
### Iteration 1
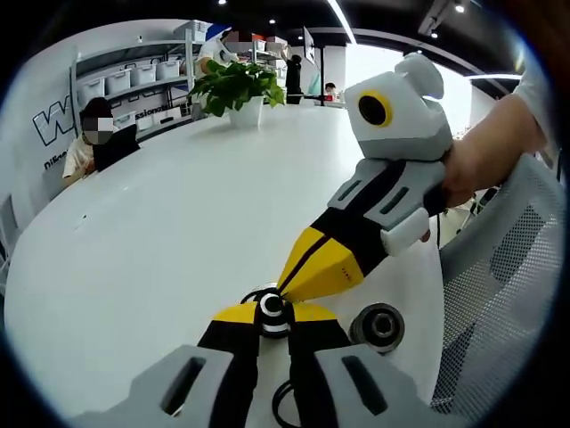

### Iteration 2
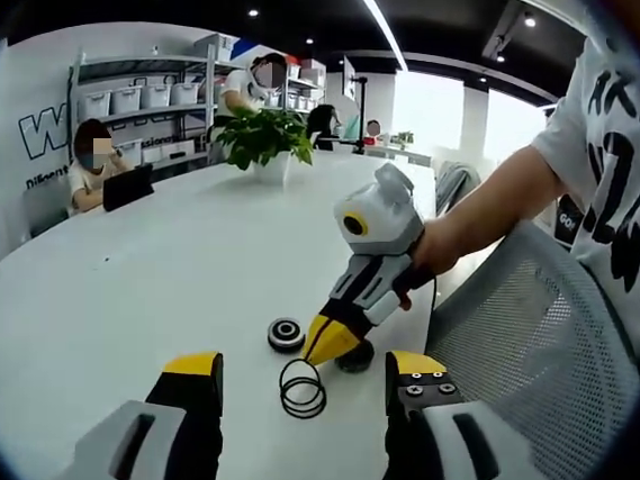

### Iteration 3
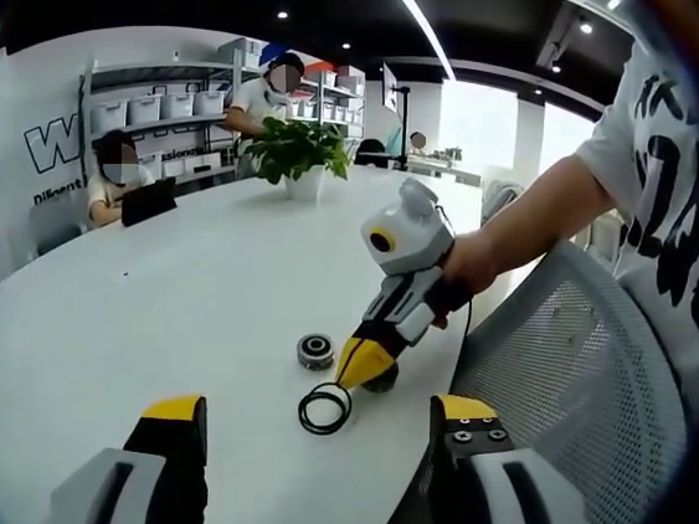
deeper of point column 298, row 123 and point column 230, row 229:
Point column 298, row 123
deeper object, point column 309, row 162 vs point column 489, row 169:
Point column 489, row 169
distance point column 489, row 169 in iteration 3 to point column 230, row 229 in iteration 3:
530.0cm
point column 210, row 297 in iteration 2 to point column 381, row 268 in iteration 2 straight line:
24.7cm
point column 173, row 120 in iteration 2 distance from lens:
225.4cm
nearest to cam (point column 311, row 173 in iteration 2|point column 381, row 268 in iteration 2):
Point column 381, row 268 in iteration 2
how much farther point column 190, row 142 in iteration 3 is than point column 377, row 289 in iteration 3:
191.1cm
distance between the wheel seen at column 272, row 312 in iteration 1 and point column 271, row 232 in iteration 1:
10.7cm
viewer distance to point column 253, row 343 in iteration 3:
29.6cm
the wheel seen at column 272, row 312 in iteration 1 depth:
12.0cm
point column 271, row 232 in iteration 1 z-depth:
21.4cm
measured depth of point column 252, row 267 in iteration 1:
17.5cm
